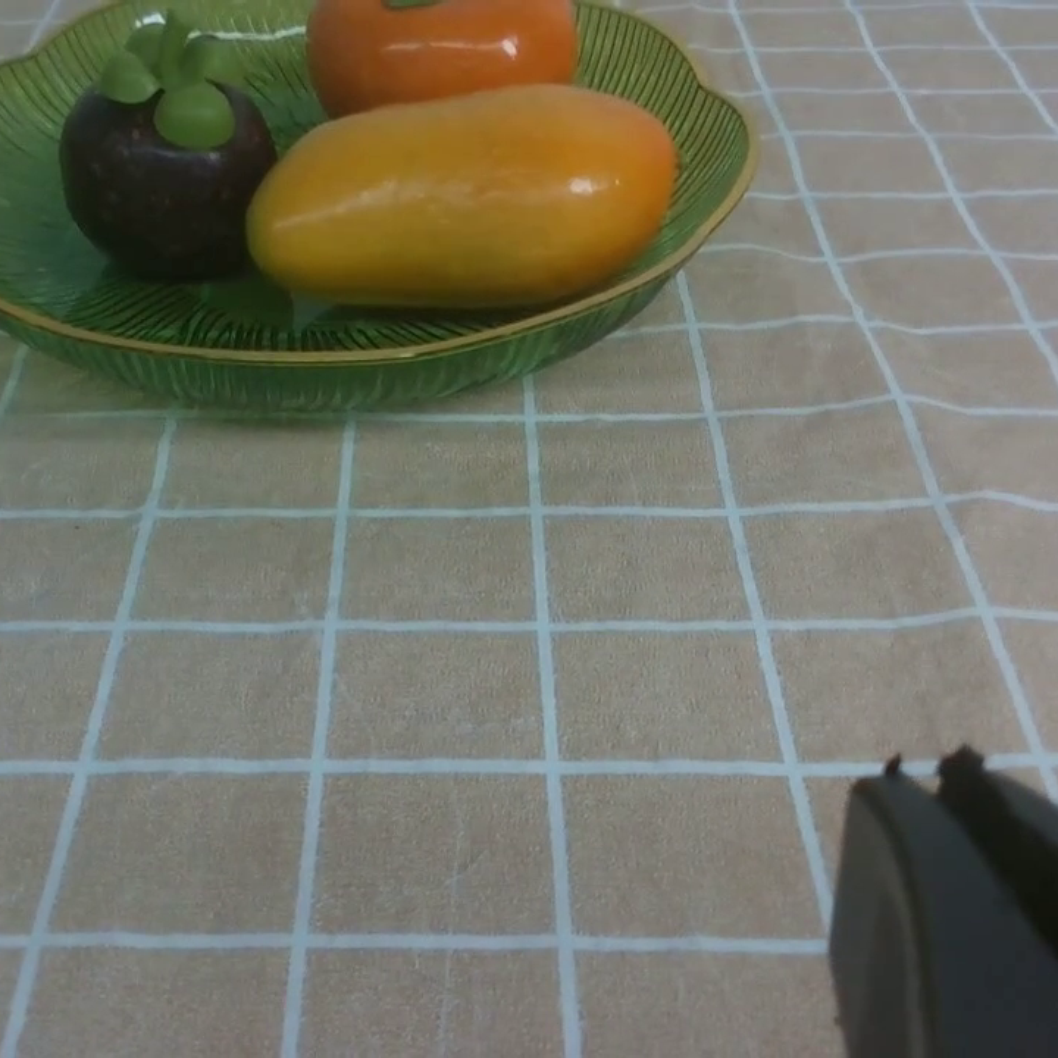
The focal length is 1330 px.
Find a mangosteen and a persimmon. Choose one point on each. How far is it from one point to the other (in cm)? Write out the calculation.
Mangosteen: pixel (168, 149), depth: about 37.2 cm
Persimmon: pixel (397, 49), depth: about 40.5 cm
Difference across the image: about 7.5 cm
Depth difference = 40.5 - 37.2 = 3.3 cm
Distance = sqrt(difference across the image^2 + depth difference^2) = sqrt(7.5^2 + 3.3^2) = 8.2 cm
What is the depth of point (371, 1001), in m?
0.235
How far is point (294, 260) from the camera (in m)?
0.355
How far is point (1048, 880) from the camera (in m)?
0.091
